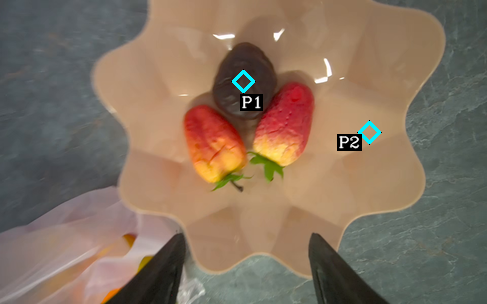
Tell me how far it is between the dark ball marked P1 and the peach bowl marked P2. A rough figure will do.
~0.11 m.
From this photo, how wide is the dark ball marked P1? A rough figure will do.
~0.05 m.
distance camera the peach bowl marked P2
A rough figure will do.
~0.15 m.
